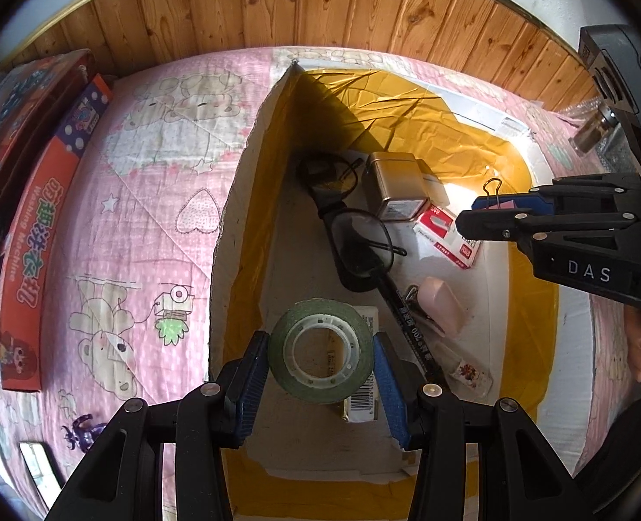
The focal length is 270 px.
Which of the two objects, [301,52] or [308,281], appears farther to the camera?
[301,52]

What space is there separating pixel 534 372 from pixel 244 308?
0.755ft

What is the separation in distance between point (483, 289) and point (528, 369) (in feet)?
0.33

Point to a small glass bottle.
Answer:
[594,131]

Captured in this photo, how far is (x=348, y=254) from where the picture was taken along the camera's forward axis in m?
0.23

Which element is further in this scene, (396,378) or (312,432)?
(312,432)

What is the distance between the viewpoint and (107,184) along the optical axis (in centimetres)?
24.5

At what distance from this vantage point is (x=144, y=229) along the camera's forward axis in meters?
0.23

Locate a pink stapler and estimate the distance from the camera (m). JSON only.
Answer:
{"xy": [444, 305], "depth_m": 0.191}

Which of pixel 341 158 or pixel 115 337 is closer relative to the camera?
pixel 115 337

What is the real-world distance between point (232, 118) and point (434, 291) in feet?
0.99

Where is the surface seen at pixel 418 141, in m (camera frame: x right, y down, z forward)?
(0.096, -0.118, 0.232)

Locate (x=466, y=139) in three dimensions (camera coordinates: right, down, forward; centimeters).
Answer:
(14.2, -11.9, 21.5)

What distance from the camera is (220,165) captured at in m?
0.26

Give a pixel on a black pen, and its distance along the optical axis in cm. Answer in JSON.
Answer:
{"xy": [414, 333], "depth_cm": 19.7}

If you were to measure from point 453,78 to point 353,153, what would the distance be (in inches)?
14.90

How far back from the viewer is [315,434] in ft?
0.60

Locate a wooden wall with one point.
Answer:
(278,11)

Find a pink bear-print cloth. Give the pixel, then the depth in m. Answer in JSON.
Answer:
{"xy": [140, 207], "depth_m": 0.239}

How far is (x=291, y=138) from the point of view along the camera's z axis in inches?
9.10

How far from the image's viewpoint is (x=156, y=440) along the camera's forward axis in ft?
0.19

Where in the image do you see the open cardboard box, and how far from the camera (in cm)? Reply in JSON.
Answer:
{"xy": [253, 164], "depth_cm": 13.6}

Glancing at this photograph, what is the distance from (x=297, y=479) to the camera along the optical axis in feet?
0.50
